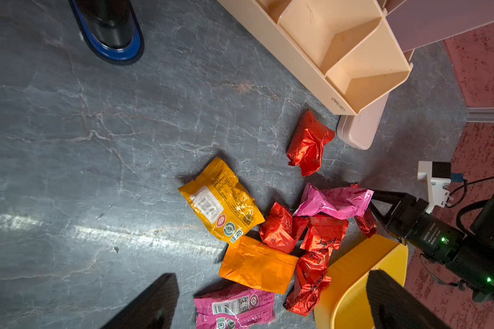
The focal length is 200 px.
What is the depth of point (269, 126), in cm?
26.9
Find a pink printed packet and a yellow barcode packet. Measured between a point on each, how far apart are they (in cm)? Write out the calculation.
Pink printed packet: pixel (238, 307), depth: about 26.1 cm
Yellow barcode packet: pixel (218, 198), depth: about 21.6 cm
Offset across the image: about 14.0 cm
Depth offset = 26.1 - 21.6 = 4.5 cm
Total distance = sqrt(offset across the image^2 + depth offset^2) = sqrt(14.0^2 + 4.5^2) = 14.7 cm
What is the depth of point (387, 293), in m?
0.079
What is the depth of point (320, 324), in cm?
36.4
